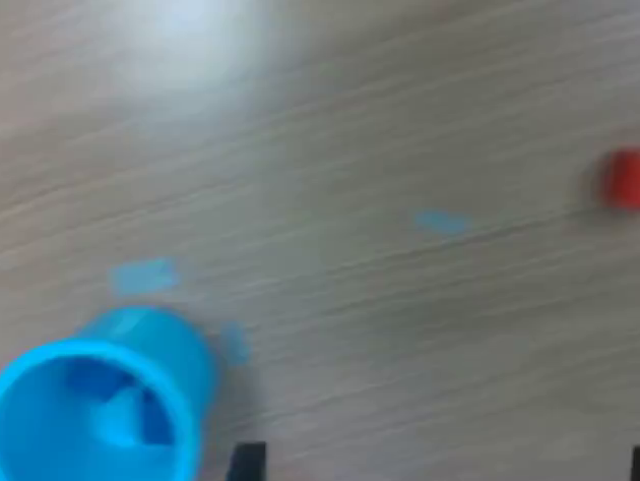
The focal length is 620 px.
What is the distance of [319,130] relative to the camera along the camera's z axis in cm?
31.1

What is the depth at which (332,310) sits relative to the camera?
13.19 inches

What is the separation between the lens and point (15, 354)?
35.0cm

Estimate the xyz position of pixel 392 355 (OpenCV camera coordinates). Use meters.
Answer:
(0.040, 0.063, 0.340)

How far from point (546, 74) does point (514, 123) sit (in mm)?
26

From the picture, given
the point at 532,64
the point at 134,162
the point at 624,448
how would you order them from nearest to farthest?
1. the point at 532,64
2. the point at 134,162
3. the point at 624,448

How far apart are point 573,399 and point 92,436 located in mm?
264

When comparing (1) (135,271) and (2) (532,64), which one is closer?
(2) (532,64)

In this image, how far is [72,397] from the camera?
33.4 centimetres

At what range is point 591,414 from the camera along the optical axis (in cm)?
34.4

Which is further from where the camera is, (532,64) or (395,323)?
(395,323)

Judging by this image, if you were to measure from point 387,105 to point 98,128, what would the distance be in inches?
5.76

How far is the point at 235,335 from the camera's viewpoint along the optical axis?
0.34 meters

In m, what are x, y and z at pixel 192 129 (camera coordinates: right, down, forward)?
(-0.064, -0.056, 0.314)

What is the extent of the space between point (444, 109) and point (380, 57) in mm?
40

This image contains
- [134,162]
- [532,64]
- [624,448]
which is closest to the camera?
[532,64]

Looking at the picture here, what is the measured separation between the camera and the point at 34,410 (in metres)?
0.30

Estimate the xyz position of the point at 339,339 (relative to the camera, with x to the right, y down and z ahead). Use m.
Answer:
(0.011, 0.054, 0.339)

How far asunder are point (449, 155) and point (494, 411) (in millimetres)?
145

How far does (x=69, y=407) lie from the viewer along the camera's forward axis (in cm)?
33.3

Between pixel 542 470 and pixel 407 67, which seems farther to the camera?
pixel 542 470

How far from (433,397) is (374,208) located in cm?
11.2

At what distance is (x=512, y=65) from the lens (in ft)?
0.98
